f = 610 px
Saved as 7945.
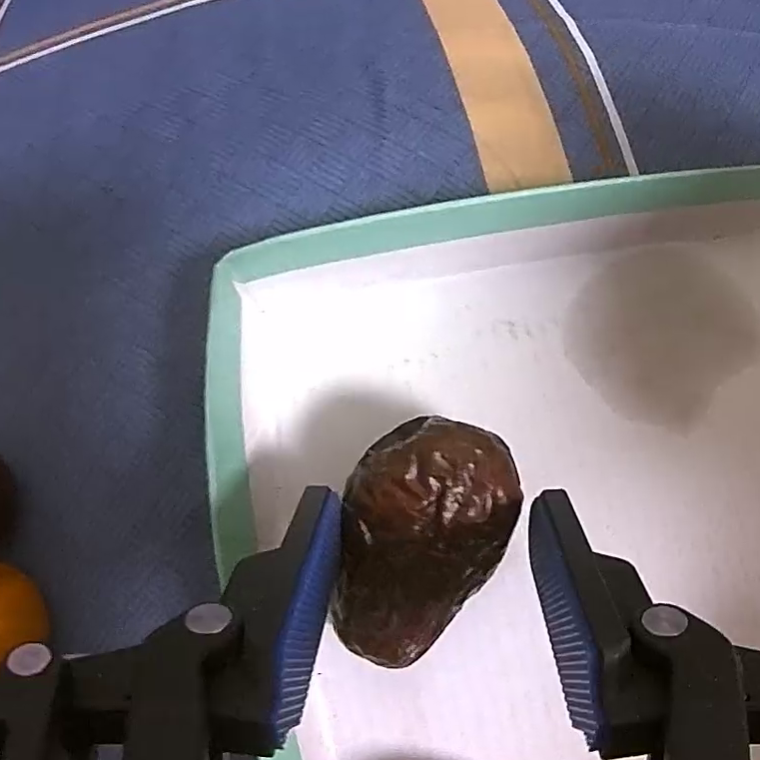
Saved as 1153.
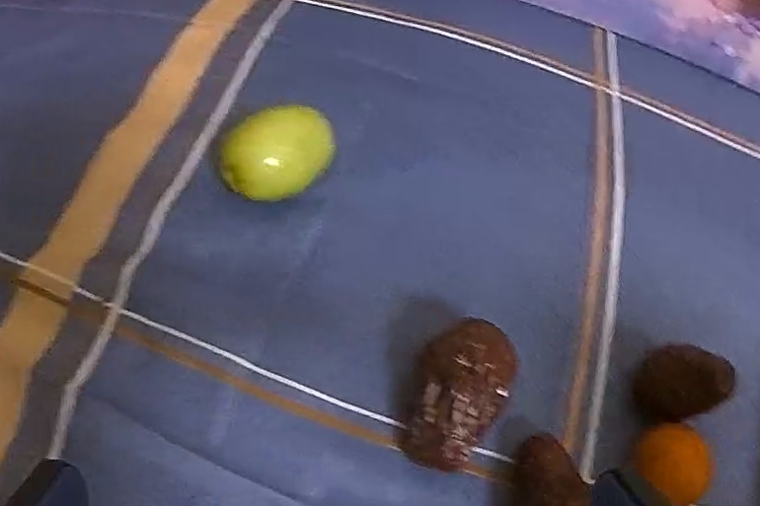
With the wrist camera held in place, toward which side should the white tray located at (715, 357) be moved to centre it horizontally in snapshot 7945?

Left.

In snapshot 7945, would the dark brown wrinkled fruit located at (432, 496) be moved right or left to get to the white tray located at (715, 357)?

Right.

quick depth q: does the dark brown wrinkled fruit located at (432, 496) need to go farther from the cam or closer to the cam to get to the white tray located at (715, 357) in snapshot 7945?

Farther.

